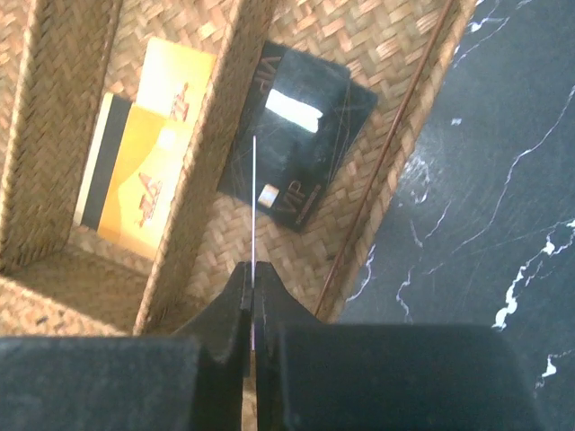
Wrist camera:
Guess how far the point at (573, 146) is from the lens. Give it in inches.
8.0 inches
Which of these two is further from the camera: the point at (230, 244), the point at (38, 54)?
the point at (230, 244)
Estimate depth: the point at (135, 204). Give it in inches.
9.2 inches
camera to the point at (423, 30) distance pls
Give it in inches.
7.8 inches
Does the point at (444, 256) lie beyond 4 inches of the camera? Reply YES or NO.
YES
